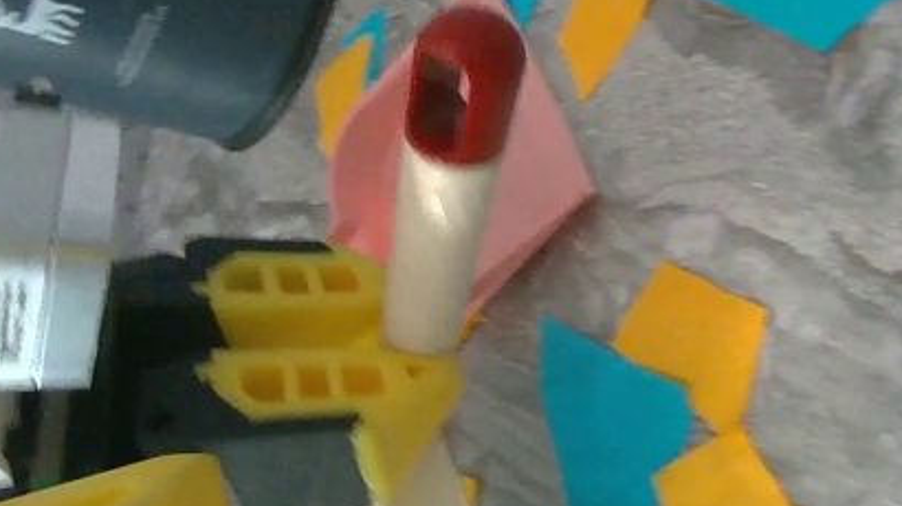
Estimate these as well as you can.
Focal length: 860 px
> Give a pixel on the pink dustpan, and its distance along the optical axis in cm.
<542, 185>, 35.7 centimeters
